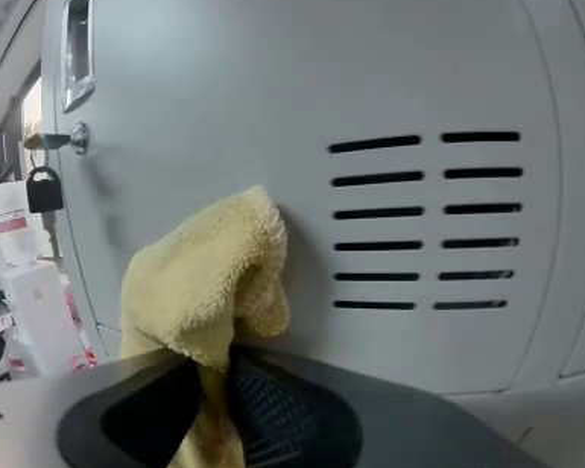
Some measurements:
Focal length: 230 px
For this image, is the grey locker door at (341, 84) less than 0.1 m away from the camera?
yes

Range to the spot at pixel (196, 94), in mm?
around 79 mm

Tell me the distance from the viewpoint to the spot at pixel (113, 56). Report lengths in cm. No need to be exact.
around 8 cm

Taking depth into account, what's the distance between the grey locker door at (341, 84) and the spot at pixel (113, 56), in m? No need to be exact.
around 0.12 m

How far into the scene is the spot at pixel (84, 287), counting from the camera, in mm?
around 123 mm

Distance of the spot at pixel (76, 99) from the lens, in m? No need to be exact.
around 0.09 m

